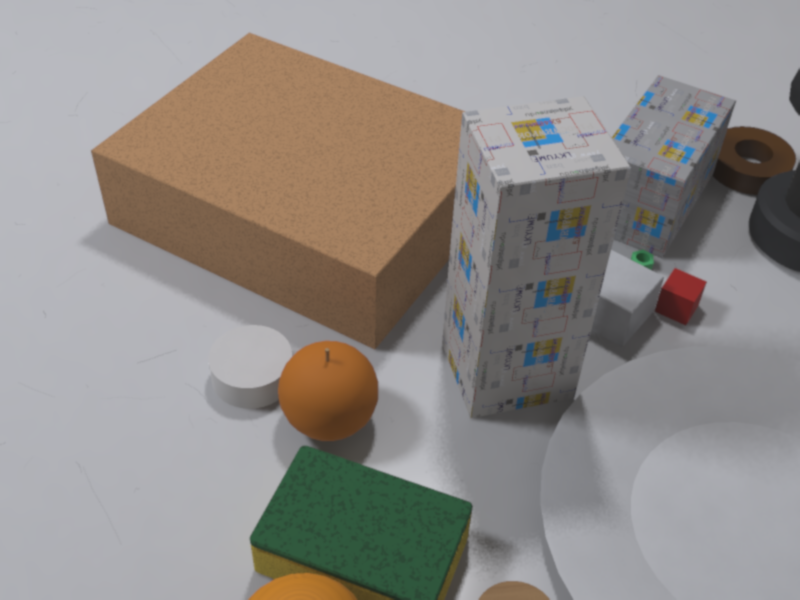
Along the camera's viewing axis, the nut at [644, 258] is 77.1 centimetres out.
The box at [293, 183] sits 71.2 centimetres from the camera.
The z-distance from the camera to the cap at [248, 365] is 66.2 centimetres.
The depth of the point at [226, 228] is 70.4 centimetres.
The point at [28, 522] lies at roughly 60.1 centimetres from the camera.
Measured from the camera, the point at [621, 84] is 94.0 centimetres away.
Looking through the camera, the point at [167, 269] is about 75.3 centimetres away.
